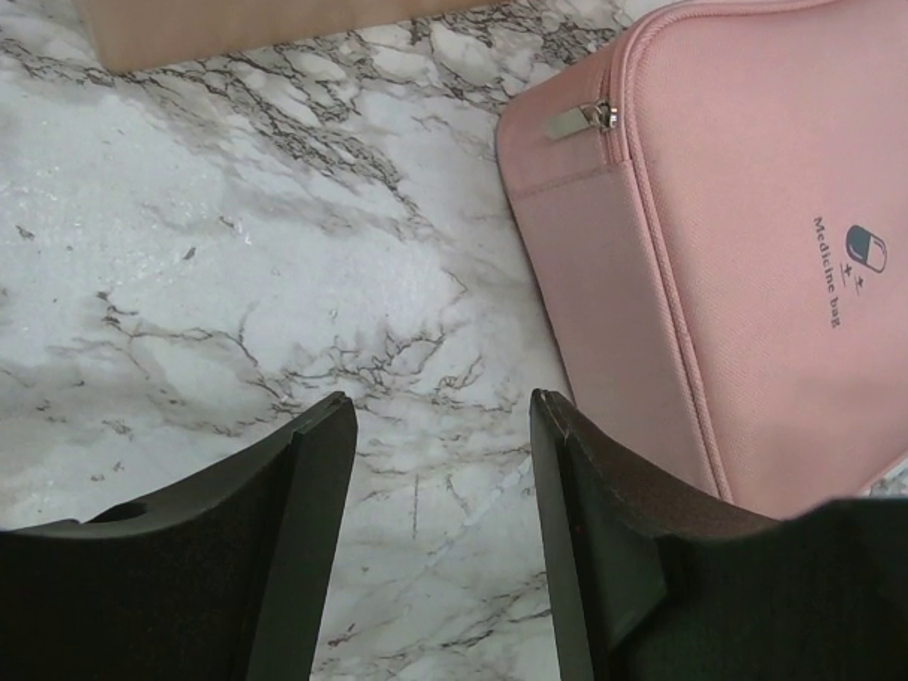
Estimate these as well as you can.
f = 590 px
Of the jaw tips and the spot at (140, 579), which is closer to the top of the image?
the jaw tips
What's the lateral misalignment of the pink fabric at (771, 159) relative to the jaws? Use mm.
right: 137 mm
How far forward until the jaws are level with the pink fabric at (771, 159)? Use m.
0.133 m
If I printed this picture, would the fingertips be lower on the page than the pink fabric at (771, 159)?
yes
